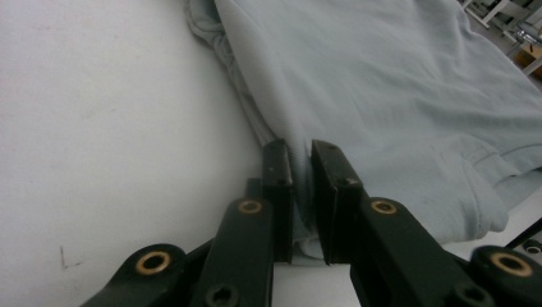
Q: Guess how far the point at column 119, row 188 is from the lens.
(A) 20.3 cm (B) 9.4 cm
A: B
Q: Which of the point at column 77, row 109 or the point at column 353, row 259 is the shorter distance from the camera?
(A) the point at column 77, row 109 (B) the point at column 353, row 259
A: B
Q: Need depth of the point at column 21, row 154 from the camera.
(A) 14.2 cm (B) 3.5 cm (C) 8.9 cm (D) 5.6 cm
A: C
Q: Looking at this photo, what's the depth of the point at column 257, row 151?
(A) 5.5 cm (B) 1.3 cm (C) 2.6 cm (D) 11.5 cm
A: D
